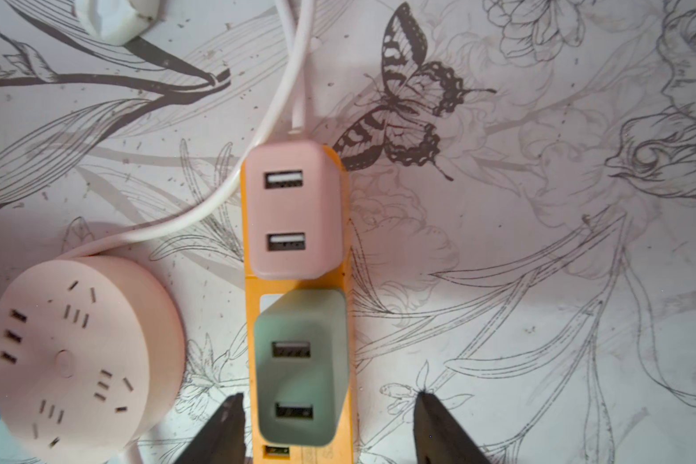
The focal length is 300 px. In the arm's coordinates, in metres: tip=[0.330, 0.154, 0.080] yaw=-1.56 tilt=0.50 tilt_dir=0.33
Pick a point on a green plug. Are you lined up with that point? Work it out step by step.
Green plug: at (300, 368)
Where the gripper would land: (331, 413)
Error right in the image ≈ -0.009 m
Error up in the image ≈ 0.014 m
Image right, in the arm's axes = (cos(yaw), sin(yaw)) = (cos(-1.56), sin(-1.56)) = (0.011, -1.000)
Image up, in the arm's axes = (-sin(yaw), cos(yaw)) = (1.000, 0.011)
Move = error right × image right + error up × image up = -0.009 × (0.011, -1.000) + 0.014 × (1.000, 0.011) = (0.014, 0.009) m
Goal = tip + move = (0.330, 0.154) + (0.014, 0.009) = (0.344, 0.163) m
Length of the move = √(0.014² + 0.009²) = 0.017 m
Lined up (within 0.02 m)? 0.017 < 0.02, so yes
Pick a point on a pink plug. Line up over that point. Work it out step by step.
Pink plug: at (295, 211)
Where the gripper would land: (331, 413)
Error right in the image ≈ -0.010 m
Error up in the image ≈ 0.060 m
Image right, in the arm's axes = (cos(yaw), sin(yaw)) = (cos(-1.56), sin(-1.56)) = (0.011, -1.000)
Image up, in the arm's axes = (-sin(yaw), cos(yaw)) = (1.000, 0.011)
Move = error right × image right + error up × image up = -0.010 × (0.011, -1.000) + 0.060 × (1.000, 0.011) = (0.060, 0.011) m
Goal = tip + move = (0.330, 0.154) + (0.060, 0.011) = (0.390, 0.165) m
Length of the move = √(0.060² + 0.011²) = 0.061 m
Lined up before moving (within 0.02 m)? 0.061 ≥ 0.02, so no
